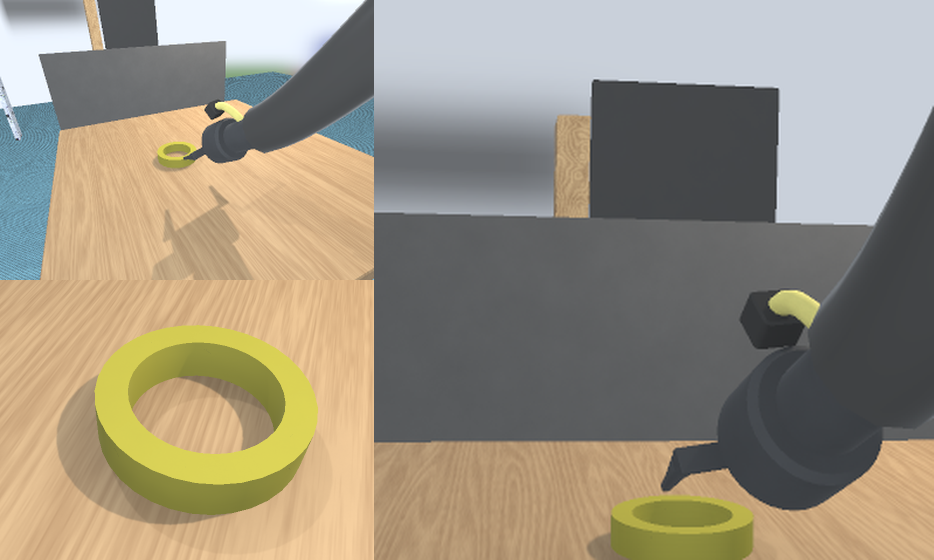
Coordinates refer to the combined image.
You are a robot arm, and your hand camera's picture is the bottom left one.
- depth of pixel (x=17, y=478): 7.9 in
- farther target (pixel (x=117, y=492), pixel (x=322, y=393)): pixel (x=322, y=393)
- range to pixel (x=99, y=473): 8.1 in
- pixel (x=122, y=485) range from camera: 8.0 in
